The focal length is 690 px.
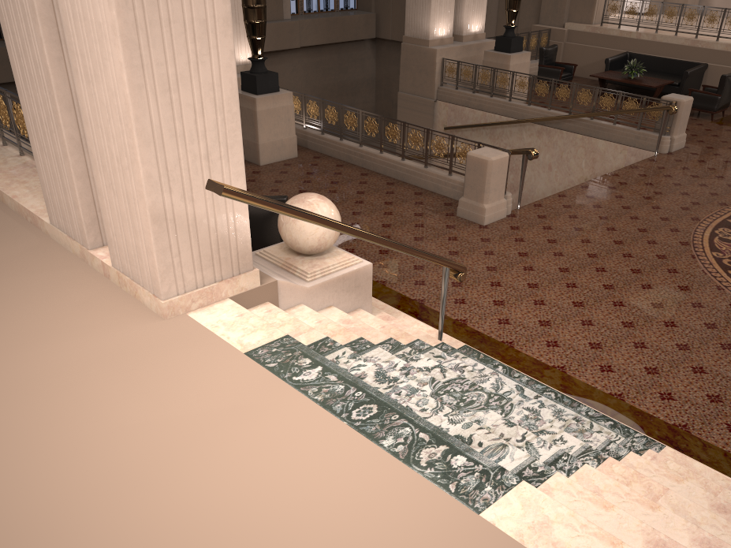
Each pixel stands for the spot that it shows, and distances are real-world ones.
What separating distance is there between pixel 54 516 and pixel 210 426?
2.75 feet

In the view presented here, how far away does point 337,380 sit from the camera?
12.7 ft

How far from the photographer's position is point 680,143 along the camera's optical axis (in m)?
11.8

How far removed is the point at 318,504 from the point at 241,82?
28.4 ft

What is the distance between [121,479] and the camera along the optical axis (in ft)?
10.3

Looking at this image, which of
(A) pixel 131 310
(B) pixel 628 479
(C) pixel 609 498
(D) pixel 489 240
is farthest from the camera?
(D) pixel 489 240

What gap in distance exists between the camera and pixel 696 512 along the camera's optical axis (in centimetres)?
348

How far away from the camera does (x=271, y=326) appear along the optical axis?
4425mm

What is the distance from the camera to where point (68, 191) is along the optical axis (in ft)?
16.6

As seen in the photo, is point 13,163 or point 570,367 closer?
point 570,367

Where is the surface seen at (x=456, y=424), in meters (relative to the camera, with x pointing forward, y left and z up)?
(3.74, -0.50, -0.83)

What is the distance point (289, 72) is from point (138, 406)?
61.1 feet

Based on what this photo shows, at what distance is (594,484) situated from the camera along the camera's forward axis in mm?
3497

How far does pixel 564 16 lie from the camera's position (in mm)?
17419

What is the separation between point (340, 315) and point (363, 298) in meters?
0.43

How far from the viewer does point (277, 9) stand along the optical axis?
64.9 ft

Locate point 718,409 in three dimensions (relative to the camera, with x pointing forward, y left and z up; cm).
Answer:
(526, -275, -105)

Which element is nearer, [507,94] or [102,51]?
[102,51]

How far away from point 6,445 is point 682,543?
329 centimetres

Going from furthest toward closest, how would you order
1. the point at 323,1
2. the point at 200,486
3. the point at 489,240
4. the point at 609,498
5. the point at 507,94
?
the point at 323,1 → the point at 507,94 → the point at 489,240 → the point at 609,498 → the point at 200,486

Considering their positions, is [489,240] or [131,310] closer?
[131,310]

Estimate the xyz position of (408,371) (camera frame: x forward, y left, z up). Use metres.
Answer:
(4.44, -0.27, -0.63)

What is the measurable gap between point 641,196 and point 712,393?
4.77m
